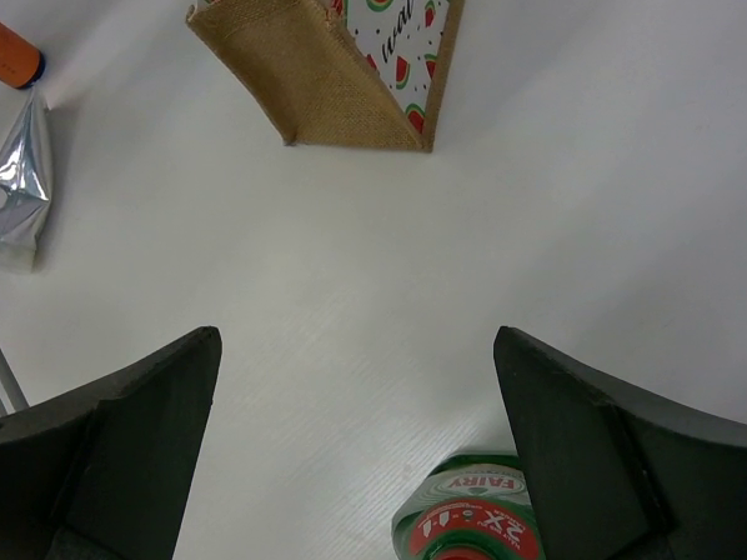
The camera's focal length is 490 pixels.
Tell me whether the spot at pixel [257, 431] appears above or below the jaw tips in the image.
below
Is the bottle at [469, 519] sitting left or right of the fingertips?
right
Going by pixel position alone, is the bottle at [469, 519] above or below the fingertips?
below
